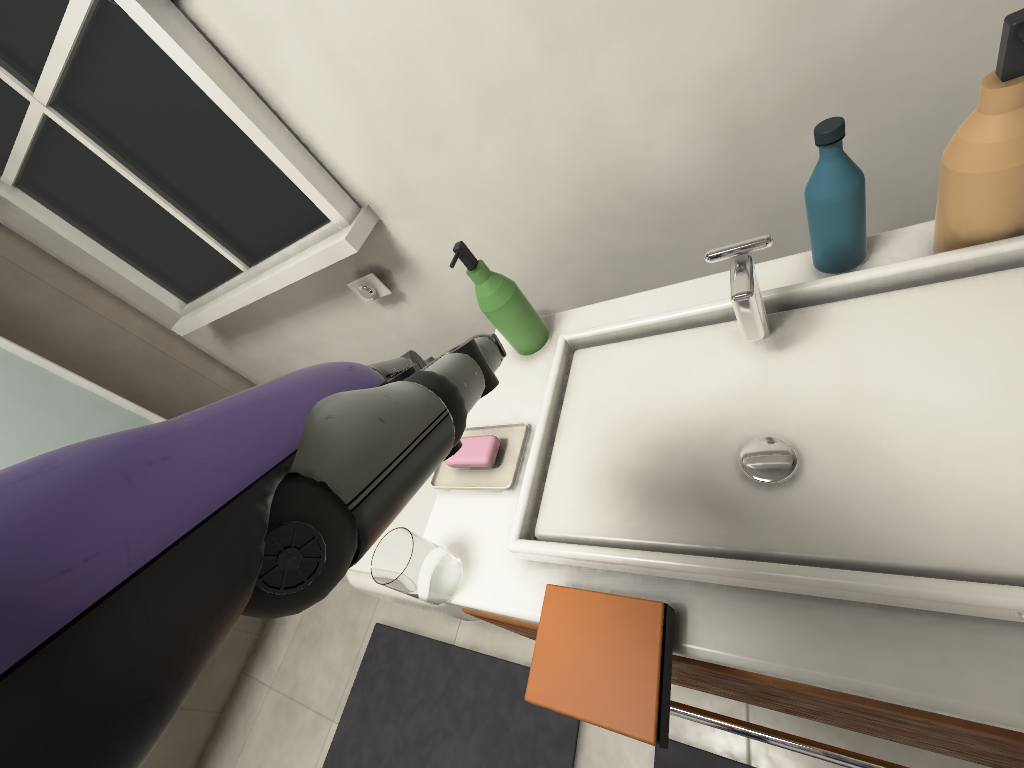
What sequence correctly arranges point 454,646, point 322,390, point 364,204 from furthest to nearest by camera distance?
point 454,646, point 364,204, point 322,390

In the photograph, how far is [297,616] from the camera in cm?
200.1

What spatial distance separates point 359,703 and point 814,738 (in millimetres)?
1380

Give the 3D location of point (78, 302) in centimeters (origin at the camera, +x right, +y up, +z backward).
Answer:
(-166.6, 31.3, -168.8)

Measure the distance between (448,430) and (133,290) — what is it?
214.4 cm

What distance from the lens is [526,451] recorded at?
0.718 metres

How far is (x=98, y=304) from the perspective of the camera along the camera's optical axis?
68.31 inches

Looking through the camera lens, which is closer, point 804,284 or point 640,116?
point 804,284

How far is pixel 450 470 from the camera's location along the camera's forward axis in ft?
2.577

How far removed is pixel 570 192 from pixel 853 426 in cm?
67.6

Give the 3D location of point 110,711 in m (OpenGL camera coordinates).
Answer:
(-0.062, -0.051, -0.068)

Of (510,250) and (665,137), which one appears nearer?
(665,137)

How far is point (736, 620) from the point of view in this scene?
438mm

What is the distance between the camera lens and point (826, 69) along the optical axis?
2.130 ft

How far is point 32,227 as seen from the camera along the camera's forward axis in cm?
152.1

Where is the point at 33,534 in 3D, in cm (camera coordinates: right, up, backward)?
(-7.6, -2.4, -7.0)

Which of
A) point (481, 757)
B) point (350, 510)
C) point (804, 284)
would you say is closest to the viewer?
point (350, 510)

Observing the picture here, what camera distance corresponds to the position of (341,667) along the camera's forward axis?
1.702 m

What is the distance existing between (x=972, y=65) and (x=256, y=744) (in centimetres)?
269.4

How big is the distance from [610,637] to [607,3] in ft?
2.783

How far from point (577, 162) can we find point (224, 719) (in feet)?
8.269

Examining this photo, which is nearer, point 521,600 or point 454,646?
point 521,600

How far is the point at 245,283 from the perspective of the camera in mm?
1341
